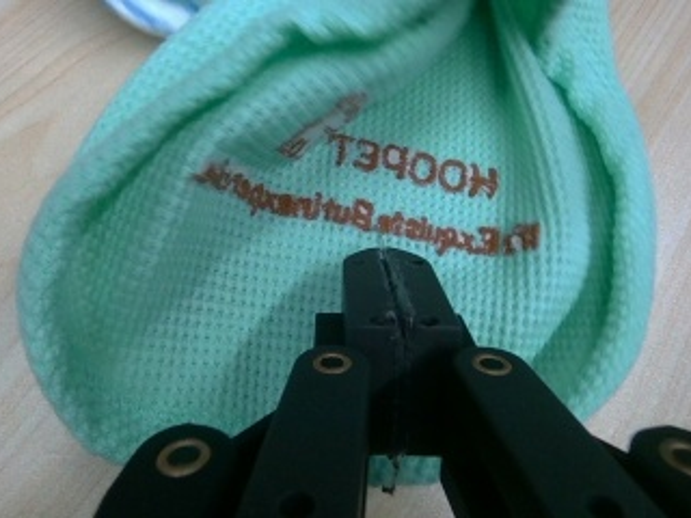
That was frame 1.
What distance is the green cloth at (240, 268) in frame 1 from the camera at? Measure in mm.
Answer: 92
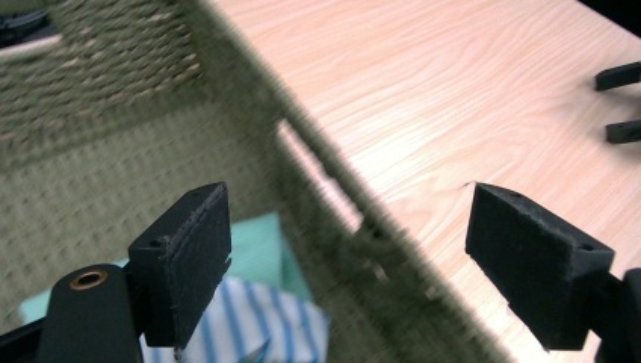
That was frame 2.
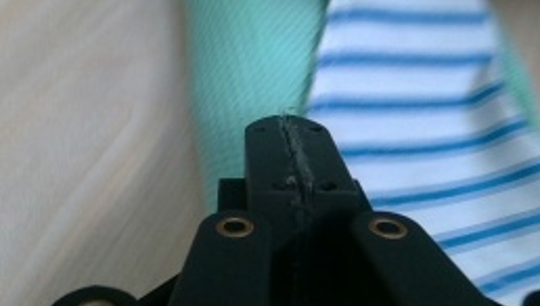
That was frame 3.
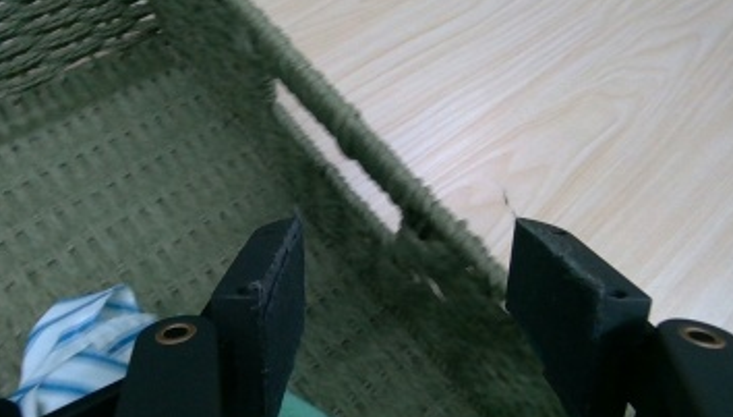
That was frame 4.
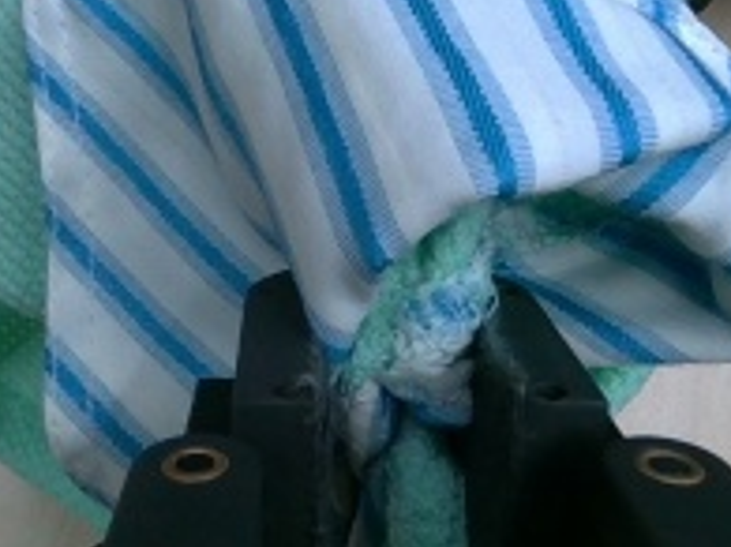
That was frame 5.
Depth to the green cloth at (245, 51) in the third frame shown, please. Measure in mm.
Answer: 125
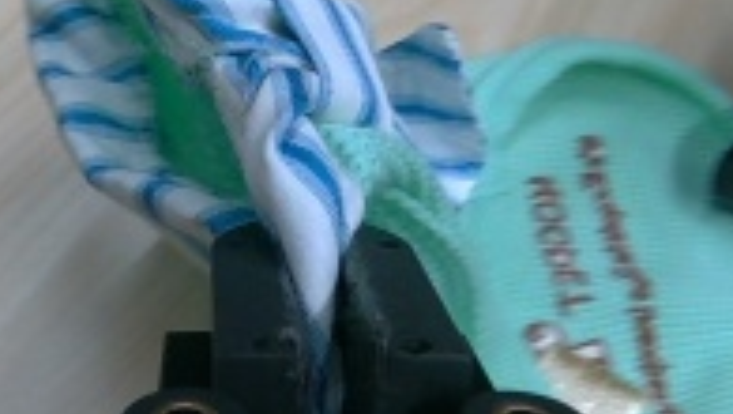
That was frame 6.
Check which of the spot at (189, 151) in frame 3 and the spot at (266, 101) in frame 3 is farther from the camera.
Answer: spot at (189, 151) in frame 3
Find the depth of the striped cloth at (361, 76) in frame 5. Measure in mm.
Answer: 86
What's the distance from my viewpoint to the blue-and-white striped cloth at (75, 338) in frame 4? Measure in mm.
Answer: 180
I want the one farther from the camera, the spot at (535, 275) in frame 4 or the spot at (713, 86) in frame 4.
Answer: spot at (713, 86) in frame 4
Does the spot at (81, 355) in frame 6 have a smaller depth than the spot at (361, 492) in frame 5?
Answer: Nope
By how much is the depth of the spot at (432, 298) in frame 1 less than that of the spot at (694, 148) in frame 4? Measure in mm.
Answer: 221
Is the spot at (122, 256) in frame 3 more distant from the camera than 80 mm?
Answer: Yep
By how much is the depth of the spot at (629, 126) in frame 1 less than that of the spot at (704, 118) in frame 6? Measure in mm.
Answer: 175
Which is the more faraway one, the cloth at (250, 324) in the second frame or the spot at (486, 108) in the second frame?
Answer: spot at (486, 108) in the second frame
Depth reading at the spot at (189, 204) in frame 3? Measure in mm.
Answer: 146
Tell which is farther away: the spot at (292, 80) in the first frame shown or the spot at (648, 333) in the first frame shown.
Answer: spot at (648, 333) in the first frame shown
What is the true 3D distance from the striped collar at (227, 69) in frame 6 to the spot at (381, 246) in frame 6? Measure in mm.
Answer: 29
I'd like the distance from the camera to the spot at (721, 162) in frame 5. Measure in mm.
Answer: 90
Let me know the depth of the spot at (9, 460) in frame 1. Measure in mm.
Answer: 98
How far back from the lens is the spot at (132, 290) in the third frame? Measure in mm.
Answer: 134
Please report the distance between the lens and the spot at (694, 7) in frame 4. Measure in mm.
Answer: 373
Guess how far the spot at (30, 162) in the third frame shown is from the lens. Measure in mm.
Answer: 138
